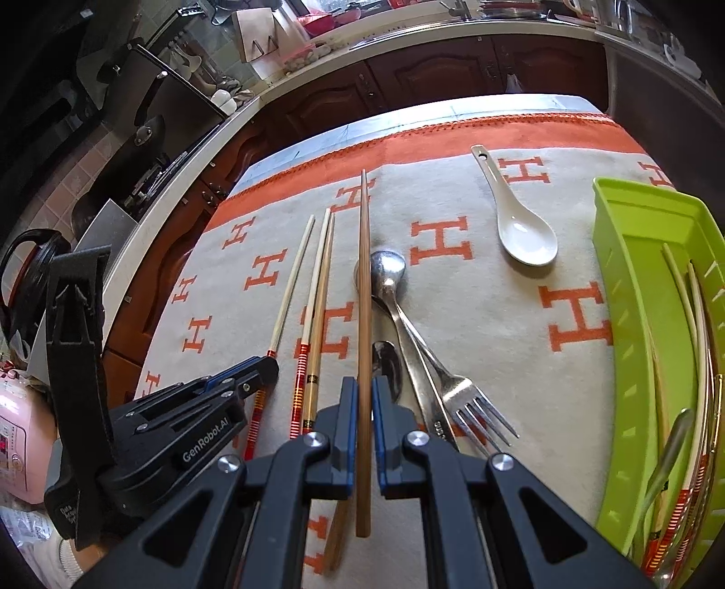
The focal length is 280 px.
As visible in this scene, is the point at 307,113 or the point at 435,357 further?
the point at 307,113

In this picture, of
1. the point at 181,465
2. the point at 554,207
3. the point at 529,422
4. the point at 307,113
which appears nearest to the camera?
the point at 181,465

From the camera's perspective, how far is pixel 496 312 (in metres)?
0.154

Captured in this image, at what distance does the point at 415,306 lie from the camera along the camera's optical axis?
0.179 metres

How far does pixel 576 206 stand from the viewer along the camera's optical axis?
161 millimetres

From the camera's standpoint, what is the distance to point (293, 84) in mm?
596

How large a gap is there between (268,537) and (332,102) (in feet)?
3.012

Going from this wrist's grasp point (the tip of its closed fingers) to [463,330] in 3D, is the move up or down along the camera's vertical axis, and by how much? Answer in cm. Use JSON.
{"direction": "up", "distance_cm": 2.6}

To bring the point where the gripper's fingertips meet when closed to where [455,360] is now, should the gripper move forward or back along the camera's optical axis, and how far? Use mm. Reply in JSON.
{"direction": "forward", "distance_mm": 23}

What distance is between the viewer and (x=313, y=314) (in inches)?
8.31

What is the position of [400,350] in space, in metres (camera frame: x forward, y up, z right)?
(0.166, -0.023, 0.023)

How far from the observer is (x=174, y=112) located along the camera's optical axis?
548 millimetres

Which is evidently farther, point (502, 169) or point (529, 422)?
point (502, 169)

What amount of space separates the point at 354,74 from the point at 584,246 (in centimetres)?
77.5

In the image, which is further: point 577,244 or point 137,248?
point 137,248

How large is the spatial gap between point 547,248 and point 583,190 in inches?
3.62

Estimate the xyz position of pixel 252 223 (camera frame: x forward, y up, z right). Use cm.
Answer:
(33.4, 11.8, -14.7)

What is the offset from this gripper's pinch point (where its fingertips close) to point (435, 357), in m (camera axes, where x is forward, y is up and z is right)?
(0.025, 0.011, 0.040)

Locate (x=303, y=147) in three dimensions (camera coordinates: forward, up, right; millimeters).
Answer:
(420, 290, -105)

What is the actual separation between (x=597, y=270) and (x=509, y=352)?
90 millimetres

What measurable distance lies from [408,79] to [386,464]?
866mm

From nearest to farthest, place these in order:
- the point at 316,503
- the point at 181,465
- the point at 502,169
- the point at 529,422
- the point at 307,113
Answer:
1. the point at 181,465
2. the point at 529,422
3. the point at 316,503
4. the point at 502,169
5. the point at 307,113

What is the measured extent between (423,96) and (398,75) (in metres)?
0.100

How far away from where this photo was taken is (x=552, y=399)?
11.7cm

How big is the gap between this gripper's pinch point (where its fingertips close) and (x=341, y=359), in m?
0.055

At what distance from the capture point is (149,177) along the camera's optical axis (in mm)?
558

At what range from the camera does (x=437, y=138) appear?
27.0cm
